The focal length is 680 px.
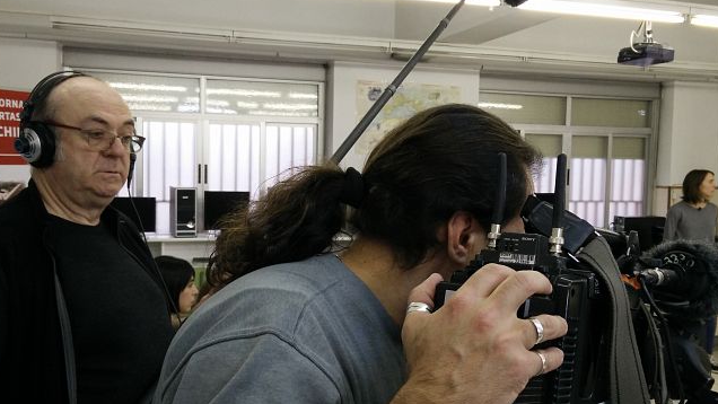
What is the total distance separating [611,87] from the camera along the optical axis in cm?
825

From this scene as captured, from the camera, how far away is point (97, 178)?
1610mm

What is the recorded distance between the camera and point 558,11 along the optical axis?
4507mm

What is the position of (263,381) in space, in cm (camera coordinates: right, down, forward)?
(-10, 18, 69)

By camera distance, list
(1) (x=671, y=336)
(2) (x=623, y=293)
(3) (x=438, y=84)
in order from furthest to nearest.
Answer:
1. (3) (x=438, y=84)
2. (1) (x=671, y=336)
3. (2) (x=623, y=293)

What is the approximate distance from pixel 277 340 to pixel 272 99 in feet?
22.1

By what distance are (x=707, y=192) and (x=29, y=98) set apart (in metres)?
6.07

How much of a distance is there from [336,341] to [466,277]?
0.55ft

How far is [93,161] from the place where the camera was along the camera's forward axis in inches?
63.7

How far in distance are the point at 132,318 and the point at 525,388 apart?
1.00m

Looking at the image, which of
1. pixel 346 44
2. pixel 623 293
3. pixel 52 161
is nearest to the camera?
pixel 623 293

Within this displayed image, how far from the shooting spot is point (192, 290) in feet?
10.5

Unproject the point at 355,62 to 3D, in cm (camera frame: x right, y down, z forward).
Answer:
(-4, -145, 713)

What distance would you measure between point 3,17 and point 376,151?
6.09 meters

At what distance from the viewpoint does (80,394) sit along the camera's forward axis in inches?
54.1

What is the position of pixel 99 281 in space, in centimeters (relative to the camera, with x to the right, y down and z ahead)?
(-56, 17, 150)

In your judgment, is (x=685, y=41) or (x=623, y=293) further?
(x=685, y=41)

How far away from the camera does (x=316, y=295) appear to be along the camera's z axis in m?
0.81

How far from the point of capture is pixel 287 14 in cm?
698

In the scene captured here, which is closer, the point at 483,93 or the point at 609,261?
the point at 609,261

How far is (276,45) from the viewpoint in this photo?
6511 mm

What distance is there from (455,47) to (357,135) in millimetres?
4816

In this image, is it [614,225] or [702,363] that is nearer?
[702,363]
